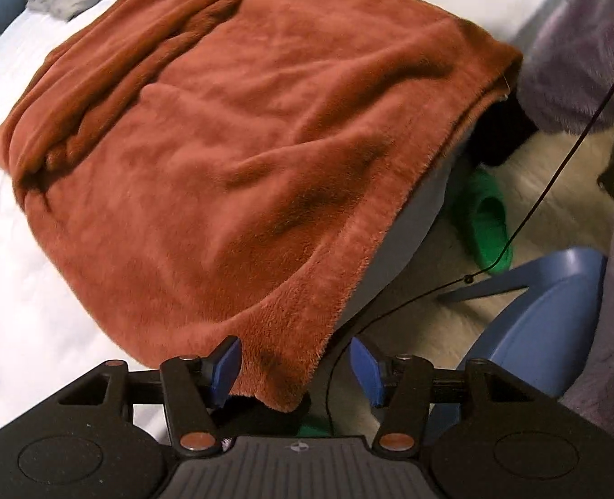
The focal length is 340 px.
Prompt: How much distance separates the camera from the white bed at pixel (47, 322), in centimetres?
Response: 23.2 centimetres

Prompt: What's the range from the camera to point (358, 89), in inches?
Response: 9.3 inches

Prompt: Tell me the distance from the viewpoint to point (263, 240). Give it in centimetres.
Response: 21.6 centimetres

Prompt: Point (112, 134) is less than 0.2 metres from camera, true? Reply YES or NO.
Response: NO

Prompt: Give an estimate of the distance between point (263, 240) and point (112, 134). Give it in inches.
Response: 7.7 inches

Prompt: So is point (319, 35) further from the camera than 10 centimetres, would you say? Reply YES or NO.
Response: YES

